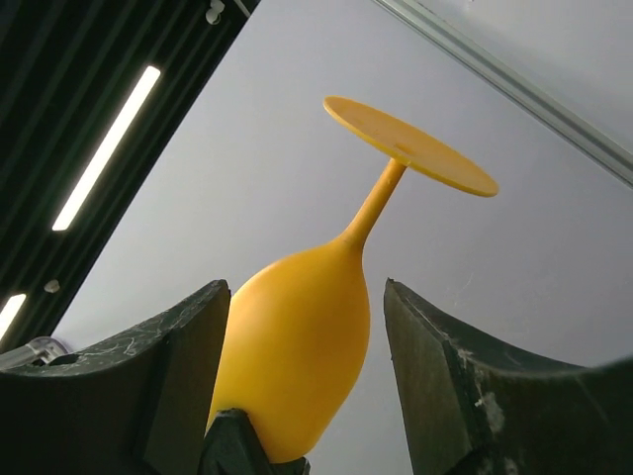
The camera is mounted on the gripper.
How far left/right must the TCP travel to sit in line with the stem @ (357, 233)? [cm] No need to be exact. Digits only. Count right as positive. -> +2
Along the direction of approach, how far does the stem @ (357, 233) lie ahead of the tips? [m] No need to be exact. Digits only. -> 0.03
